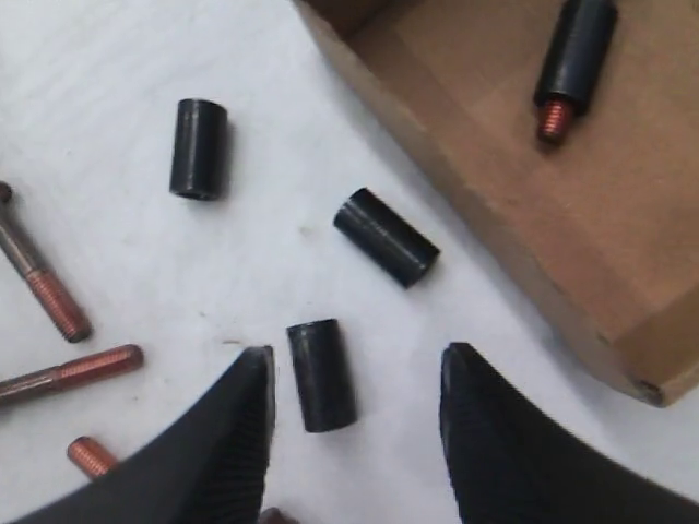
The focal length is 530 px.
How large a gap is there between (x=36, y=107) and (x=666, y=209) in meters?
0.229

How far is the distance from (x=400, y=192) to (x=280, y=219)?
44mm

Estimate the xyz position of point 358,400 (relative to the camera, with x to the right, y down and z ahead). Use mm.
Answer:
(2, 54, 179)

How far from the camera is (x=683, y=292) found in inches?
6.55

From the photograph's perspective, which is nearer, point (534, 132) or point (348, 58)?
point (348, 58)

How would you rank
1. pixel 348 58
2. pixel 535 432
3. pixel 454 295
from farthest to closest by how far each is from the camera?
pixel 454 295 → pixel 348 58 → pixel 535 432

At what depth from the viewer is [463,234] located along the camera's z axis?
0.591ft

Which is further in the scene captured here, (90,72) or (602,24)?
(90,72)

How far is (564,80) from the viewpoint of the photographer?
0.166 m

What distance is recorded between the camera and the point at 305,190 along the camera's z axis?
0.190 m

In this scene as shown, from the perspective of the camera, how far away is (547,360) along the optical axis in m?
0.172

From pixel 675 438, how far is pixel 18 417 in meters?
0.221

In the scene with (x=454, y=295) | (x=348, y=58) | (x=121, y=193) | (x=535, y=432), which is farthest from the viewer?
(x=121, y=193)

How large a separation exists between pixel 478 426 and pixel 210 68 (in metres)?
0.164

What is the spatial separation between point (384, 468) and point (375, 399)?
0.022m

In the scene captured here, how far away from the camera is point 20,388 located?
0.628ft

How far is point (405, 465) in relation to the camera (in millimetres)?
175

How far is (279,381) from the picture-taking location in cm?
18.3

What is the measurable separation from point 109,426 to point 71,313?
42 millimetres

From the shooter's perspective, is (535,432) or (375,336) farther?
(375,336)

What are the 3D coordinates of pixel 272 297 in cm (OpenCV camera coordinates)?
(-2.8, 2.0, 18.7)

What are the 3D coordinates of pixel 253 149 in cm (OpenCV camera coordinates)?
(-3.6, -3.3, 19.4)

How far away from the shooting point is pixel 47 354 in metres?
0.196
